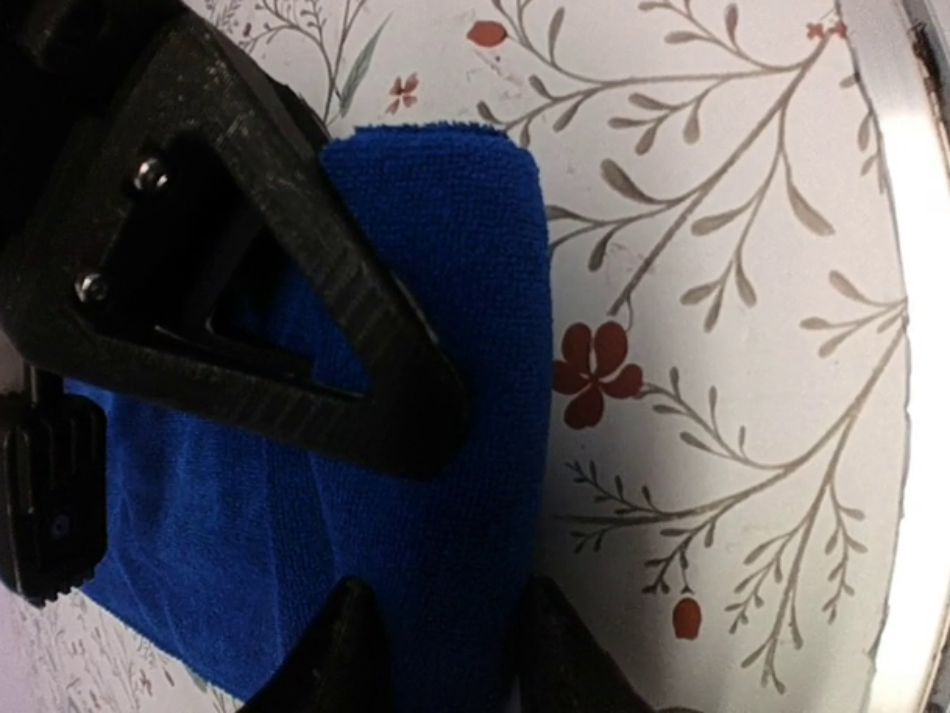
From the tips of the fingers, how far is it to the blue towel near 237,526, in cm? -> around 6.5 centimeters
